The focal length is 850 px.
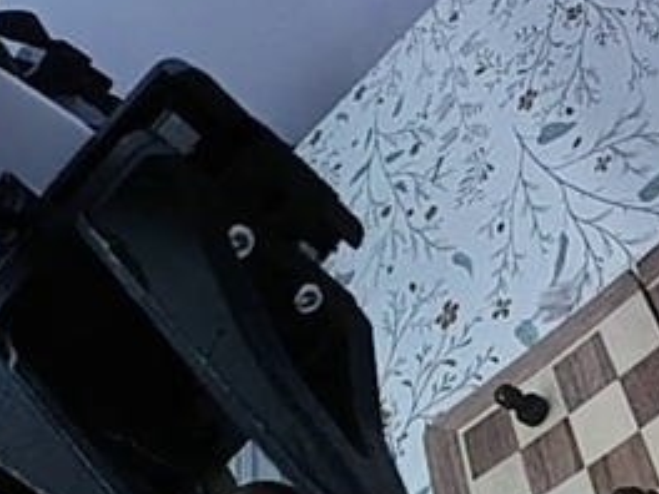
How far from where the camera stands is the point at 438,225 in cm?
59.1

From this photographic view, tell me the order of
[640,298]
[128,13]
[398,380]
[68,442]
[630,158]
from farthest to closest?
1. [128,13]
2. [398,380]
3. [630,158]
4. [640,298]
5. [68,442]

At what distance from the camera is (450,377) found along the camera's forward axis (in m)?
0.498

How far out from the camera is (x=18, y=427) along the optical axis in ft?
0.472

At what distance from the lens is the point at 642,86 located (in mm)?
487

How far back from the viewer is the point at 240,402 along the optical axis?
0.129 m

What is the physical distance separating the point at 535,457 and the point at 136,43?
0.616m

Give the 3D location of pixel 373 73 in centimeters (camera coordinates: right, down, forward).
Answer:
(4.2, -16.4, 79.8)

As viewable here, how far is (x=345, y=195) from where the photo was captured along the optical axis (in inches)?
28.25

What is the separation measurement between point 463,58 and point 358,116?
0.134 m

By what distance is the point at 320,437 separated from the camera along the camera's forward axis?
122 millimetres

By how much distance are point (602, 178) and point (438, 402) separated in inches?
6.37

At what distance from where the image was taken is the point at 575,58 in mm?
556

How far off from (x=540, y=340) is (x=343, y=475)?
1.046 feet

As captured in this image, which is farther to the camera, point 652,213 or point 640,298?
point 652,213

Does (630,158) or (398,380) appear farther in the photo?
(398,380)

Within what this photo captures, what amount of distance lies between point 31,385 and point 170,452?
0.038m

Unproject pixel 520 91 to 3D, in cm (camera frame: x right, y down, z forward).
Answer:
(13.7, -10.9, 58.9)

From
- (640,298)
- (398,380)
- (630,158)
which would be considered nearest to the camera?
(640,298)

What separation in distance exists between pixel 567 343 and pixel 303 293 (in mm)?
262

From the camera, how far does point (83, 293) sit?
16.3 cm

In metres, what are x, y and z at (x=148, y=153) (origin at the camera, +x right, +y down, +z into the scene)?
(-0.033, -0.017, 0.153)
